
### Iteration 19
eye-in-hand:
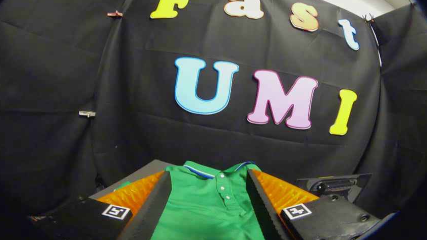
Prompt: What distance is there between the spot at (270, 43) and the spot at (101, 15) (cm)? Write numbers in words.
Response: One hundred eight centimetres

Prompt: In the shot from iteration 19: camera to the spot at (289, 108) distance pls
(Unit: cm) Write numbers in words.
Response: Eighty centimetres

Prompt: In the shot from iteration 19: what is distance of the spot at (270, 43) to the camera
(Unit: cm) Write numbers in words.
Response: Seventy-seven centimetres


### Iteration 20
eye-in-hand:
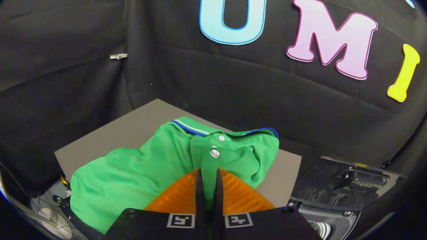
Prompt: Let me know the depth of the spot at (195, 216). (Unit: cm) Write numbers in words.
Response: Eight centimetres

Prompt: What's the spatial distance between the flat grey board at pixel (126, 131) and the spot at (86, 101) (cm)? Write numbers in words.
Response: Seventy-nine centimetres


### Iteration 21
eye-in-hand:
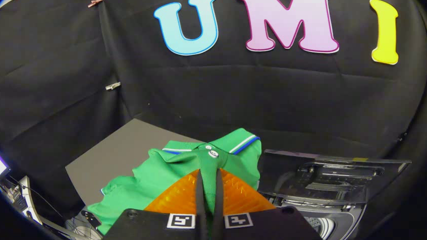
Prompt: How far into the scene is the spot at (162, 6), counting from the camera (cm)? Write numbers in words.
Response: Fifty-nine centimetres

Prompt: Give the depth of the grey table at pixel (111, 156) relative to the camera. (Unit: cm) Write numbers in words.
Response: Thirty-eight centimetres


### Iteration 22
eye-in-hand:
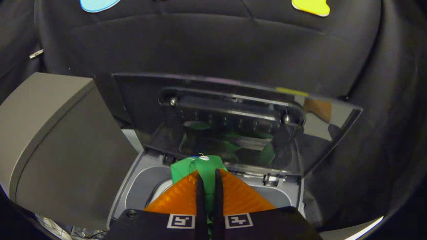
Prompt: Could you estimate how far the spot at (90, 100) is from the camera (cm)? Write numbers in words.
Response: Twenty-three centimetres


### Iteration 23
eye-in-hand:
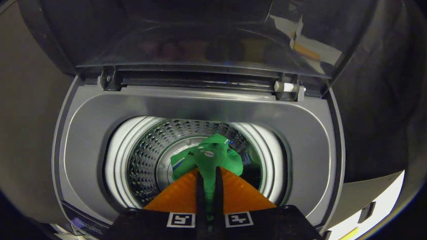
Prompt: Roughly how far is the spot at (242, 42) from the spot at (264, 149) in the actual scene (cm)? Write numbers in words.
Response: Seventeen centimetres

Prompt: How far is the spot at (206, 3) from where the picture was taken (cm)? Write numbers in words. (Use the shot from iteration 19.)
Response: Seventy-seven centimetres

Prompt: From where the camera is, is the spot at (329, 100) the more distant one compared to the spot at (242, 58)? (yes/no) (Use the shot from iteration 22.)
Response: No

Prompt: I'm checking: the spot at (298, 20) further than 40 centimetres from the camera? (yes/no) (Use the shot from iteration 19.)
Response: Yes

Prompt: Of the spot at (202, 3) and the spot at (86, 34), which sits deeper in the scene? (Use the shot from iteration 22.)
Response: The spot at (86, 34)

